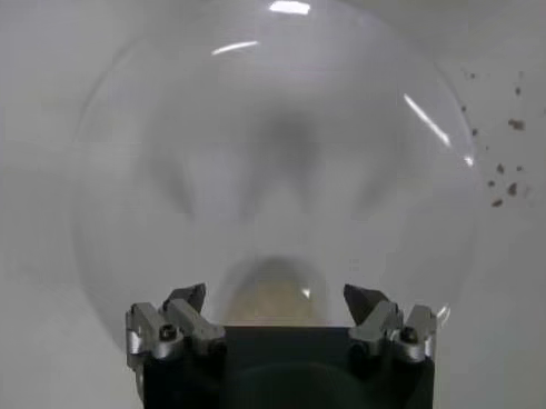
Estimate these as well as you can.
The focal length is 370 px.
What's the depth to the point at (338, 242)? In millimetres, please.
305 millimetres
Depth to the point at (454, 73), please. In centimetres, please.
32.3 centimetres
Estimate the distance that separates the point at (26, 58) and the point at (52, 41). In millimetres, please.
25 millimetres
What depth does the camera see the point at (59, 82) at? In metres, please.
0.284 metres
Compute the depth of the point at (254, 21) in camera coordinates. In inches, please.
11.1 inches
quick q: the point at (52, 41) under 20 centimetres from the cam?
no
